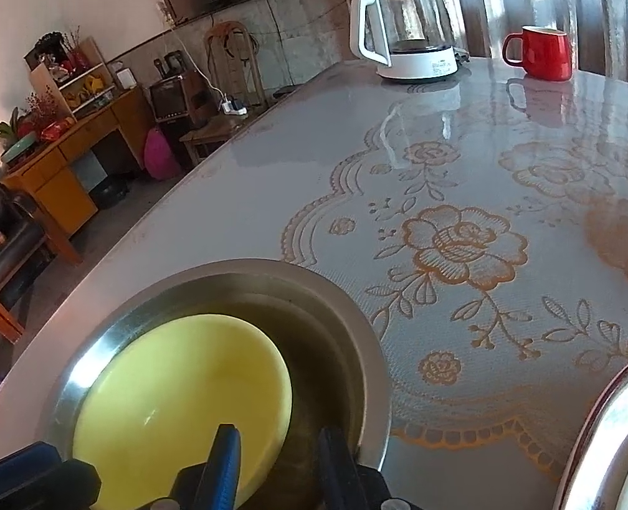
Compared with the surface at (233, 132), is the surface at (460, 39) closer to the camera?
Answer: Yes
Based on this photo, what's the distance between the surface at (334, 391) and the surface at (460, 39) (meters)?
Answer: Estimated: 1.82m.
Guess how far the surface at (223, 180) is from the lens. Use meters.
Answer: That's 0.42m.
